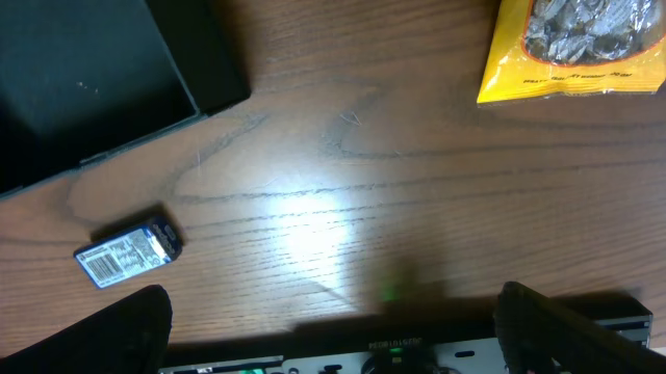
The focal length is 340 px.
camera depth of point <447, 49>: 22cm
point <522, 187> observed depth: 25cm
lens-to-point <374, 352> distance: 28cm
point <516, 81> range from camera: 21cm
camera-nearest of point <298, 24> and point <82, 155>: point <298, 24>
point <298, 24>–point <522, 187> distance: 20cm
